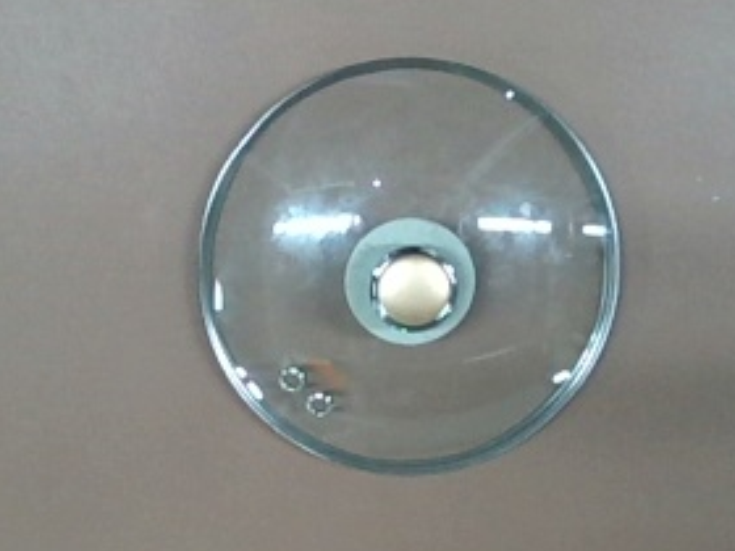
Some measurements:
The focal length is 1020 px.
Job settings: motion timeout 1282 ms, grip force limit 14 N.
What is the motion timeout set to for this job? 1282 ms
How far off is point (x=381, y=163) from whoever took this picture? roughly 581 millimeters
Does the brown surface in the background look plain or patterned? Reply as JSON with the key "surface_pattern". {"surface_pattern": "plain"}
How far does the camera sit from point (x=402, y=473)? roughly 603 millimeters
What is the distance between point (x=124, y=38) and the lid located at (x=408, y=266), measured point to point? roughly 209 millimeters
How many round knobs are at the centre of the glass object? One
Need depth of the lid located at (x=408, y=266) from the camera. roughly 523 millimeters
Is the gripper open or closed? Can't tell, no gripper is visible
